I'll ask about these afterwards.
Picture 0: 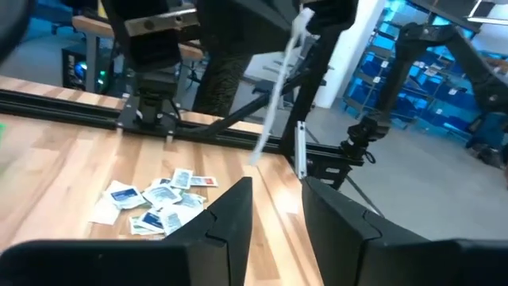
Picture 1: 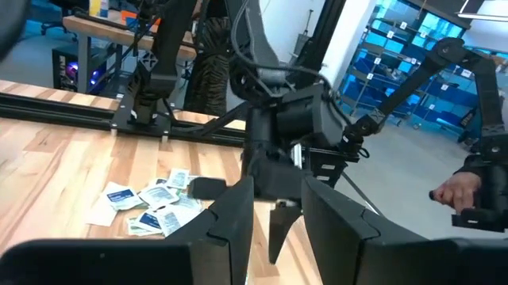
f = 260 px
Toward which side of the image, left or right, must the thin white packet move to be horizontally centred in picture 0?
right
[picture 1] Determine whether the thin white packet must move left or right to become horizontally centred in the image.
right
